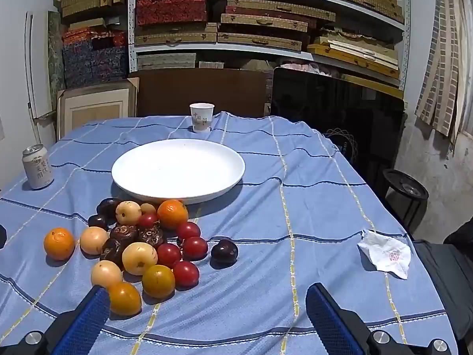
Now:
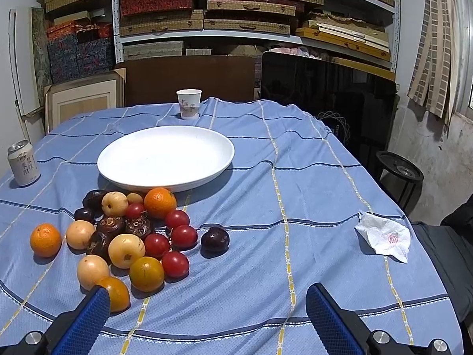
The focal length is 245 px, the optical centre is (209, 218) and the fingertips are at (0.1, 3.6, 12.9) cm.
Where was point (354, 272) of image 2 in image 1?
[355, 287]
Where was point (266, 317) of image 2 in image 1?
[270, 326]
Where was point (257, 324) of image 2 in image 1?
[262, 332]
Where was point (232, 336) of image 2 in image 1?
[238, 342]
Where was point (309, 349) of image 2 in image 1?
out of view
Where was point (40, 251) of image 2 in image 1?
[54, 254]
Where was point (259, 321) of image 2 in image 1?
[264, 330]
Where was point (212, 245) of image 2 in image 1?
[221, 256]
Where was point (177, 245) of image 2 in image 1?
[188, 255]
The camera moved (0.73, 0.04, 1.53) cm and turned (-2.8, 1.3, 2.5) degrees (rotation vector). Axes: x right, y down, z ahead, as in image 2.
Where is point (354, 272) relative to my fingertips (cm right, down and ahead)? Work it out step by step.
Match in image 1: (355, 287)
Lens distortion: too large to triangulate
Depth by eye ≈ 25.9 cm
Right of the camera ≈ 17.9 cm
Down from the camera ≈ 6.8 cm
Offset = (right, down, depth) - fingertips = (17.9, 6.8, 25.9) - (0.1, 3.6, 12.9) = (17.8, 3.2, 13.0) cm
If I closed now, would that point be between the fingertips? no
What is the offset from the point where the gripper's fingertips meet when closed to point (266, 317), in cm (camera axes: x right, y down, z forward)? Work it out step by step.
Match in image 1: (270, 326)
Lens distortion: too large to triangulate
Depth by eye ≈ 20.9 cm
Right of the camera ≈ 5.3 cm
Down from the camera ≈ 9.3 cm
Offset = (right, down, depth) - fingertips = (5.3, 9.3, 20.9) - (0.1, 3.6, 12.9) = (5.2, 5.7, 8.0) cm
If I closed now, would that point be between the fingertips? no
